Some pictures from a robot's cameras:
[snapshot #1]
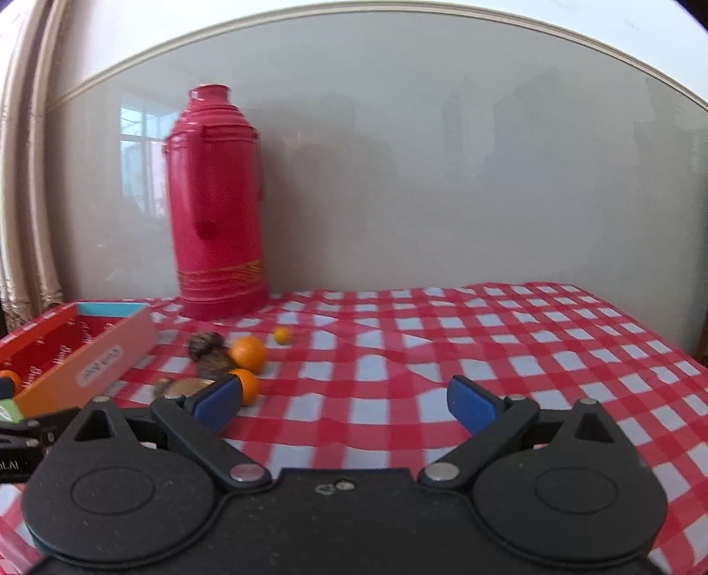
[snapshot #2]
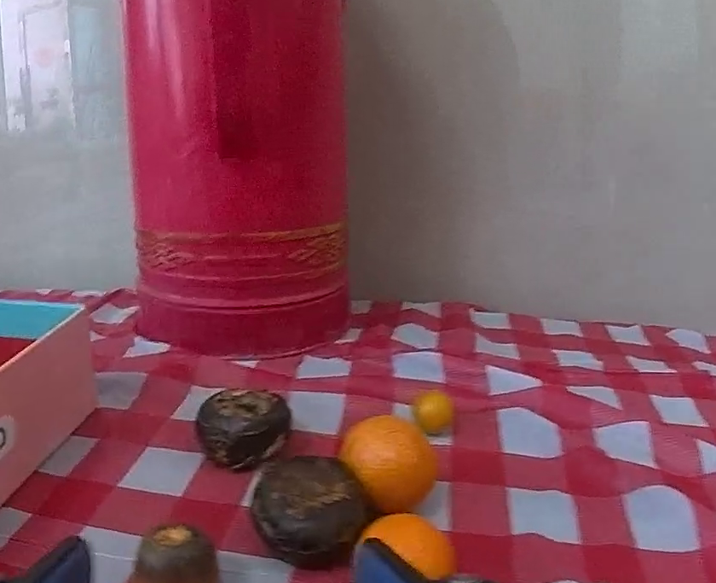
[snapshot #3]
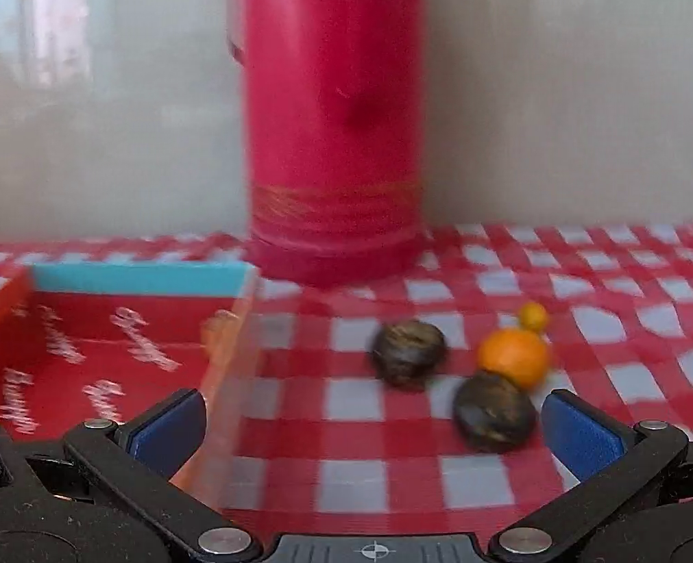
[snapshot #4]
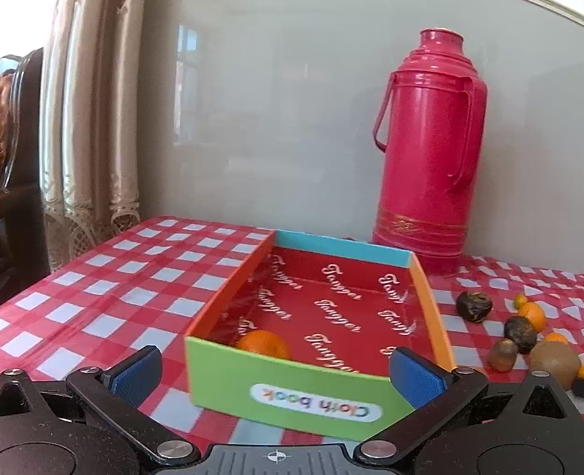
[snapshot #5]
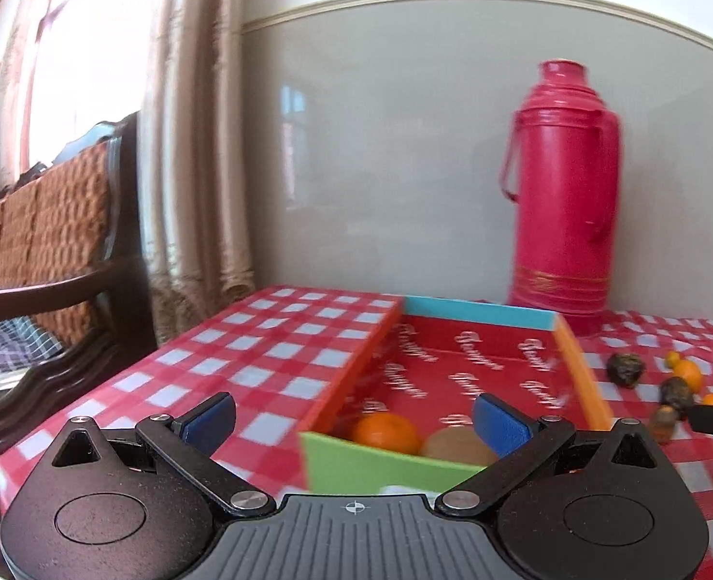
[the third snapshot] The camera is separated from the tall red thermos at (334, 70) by 31.6 centimeters.
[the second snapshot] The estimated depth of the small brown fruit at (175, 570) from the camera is 17.8 centimeters.
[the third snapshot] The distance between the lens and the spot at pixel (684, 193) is 50.0 centimeters.
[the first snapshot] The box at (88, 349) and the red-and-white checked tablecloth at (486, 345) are 43.0 centimeters apart.
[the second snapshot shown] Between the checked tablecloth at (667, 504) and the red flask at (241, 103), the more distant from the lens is the red flask.
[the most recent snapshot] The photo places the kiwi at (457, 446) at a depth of 17.5 centimeters.
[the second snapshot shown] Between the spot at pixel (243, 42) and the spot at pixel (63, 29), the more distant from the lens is the spot at pixel (63, 29).
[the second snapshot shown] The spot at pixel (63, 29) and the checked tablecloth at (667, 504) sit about 56.6 centimeters from each other.
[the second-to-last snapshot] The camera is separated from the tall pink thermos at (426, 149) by 43.0 centimeters.
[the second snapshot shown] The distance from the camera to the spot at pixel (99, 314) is 44.4 centimeters.
